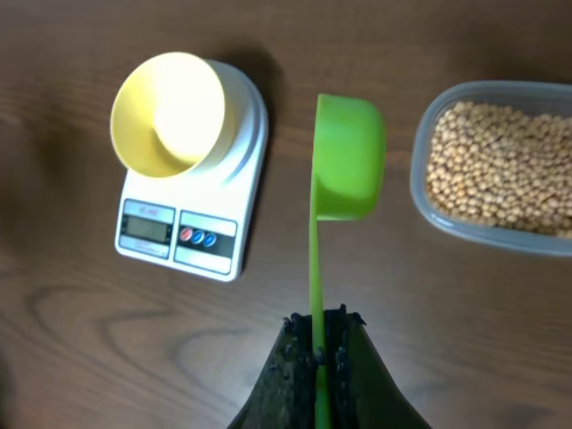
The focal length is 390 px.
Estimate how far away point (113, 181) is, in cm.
45.9
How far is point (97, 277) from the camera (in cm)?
44.9
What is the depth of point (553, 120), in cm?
29.5
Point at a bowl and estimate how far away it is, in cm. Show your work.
Position in the image: (566, 100)
Edges: (529, 251), (547, 84)
Span in the image = sqrt((547 - 529)^2 + (251 - 84)^2) = 168 px
Physical span ≈ 12.0 cm
Depth = focal length * physical span / span in the image = 390 * 12.0 / 168 = 27.9 cm
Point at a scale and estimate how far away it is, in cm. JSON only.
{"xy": [185, 212], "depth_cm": 40.3}
